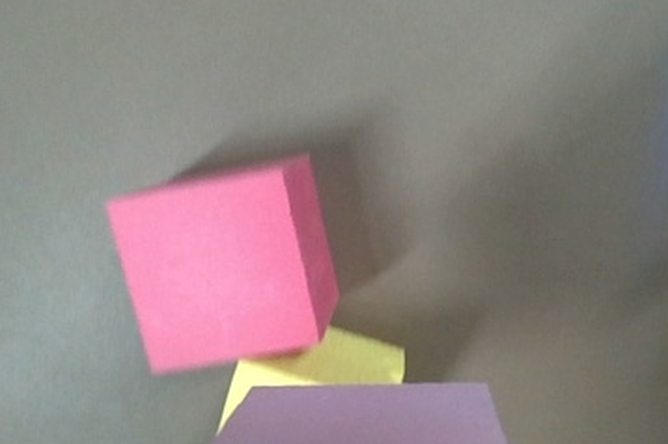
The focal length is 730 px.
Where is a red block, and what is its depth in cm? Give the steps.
Pixel: (219, 263)
Endpoints: (207, 176), (247, 356)
Size in pixels = sqrt((247 - 207)^2 + (356 - 176)^2) = 184 px
Physical size: about 6.1 cm
Depth = focal length * physical size / size in pixels = 730 * 6.1 / 184 = 24.2 cm
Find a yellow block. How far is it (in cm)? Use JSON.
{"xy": [318, 360], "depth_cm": 26.5}
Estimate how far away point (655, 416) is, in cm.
31.1
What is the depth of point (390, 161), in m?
0.288
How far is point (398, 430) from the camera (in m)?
0.145
